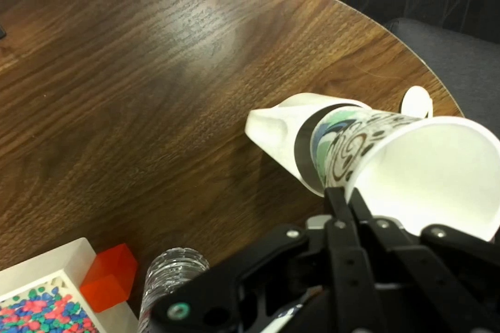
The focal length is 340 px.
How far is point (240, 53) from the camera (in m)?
0.327
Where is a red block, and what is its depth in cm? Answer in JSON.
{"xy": [109, 277], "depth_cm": 29.0}
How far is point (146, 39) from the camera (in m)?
0.304
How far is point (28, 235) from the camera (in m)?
0.322
